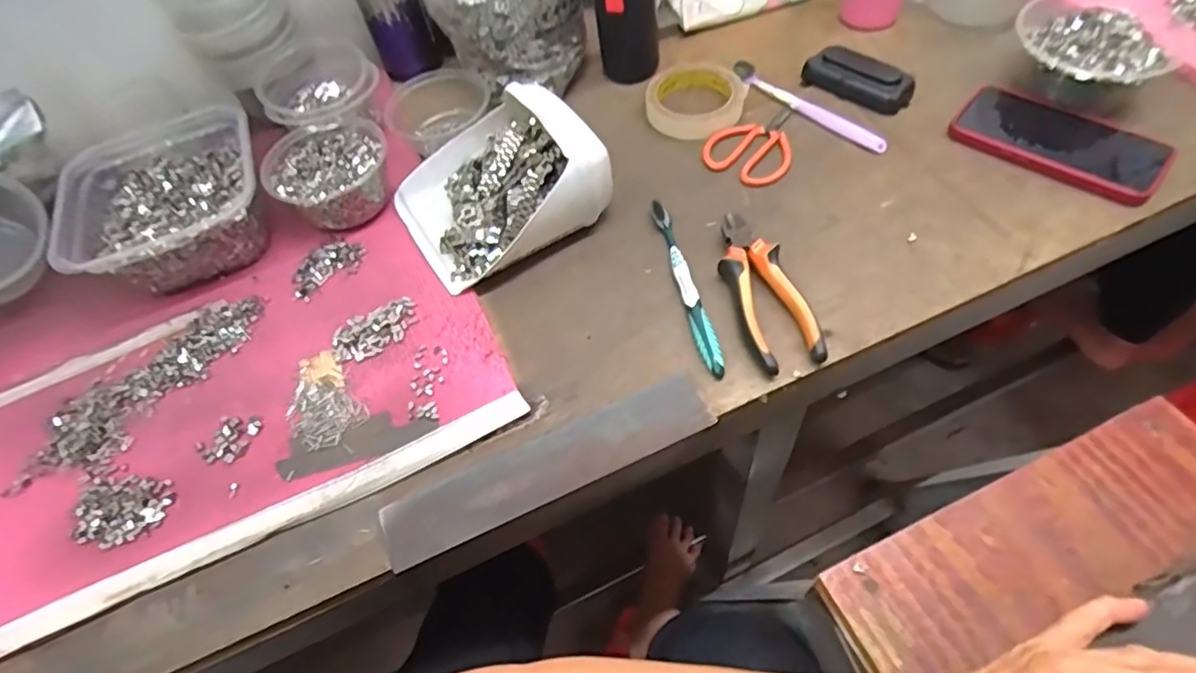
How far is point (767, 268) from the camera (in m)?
0.492
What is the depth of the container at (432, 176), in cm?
55.7
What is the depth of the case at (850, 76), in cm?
62.8
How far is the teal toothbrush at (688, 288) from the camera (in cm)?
52.1
